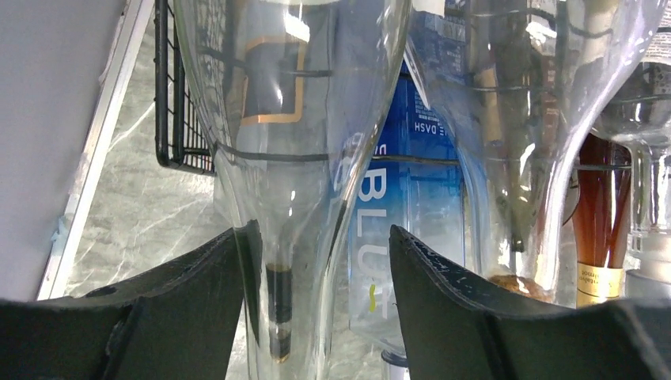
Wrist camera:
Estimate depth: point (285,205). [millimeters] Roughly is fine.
122 mm.

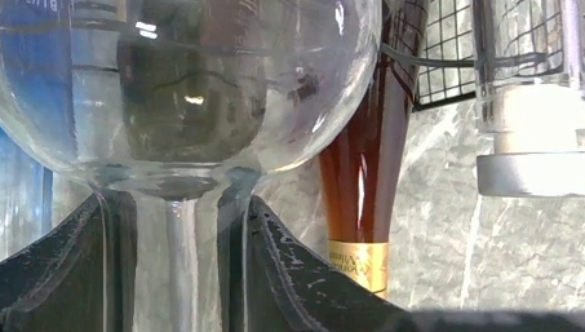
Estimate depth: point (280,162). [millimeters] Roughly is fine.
116 mm.

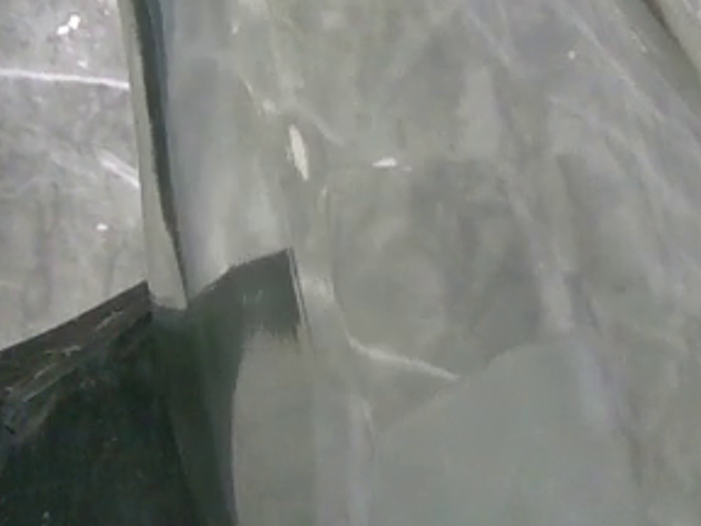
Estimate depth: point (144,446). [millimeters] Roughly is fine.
119 mm.

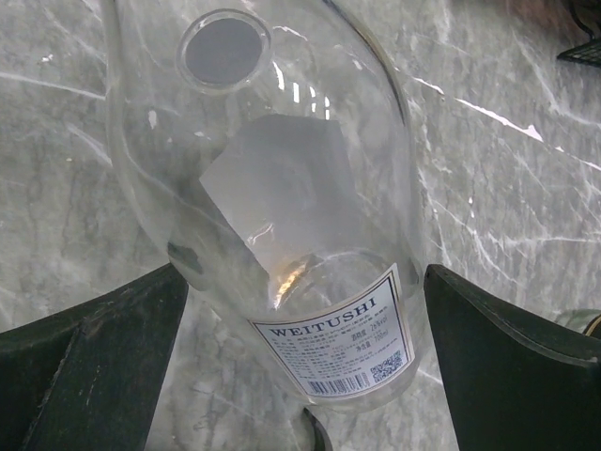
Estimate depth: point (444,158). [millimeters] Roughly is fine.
286 mm.

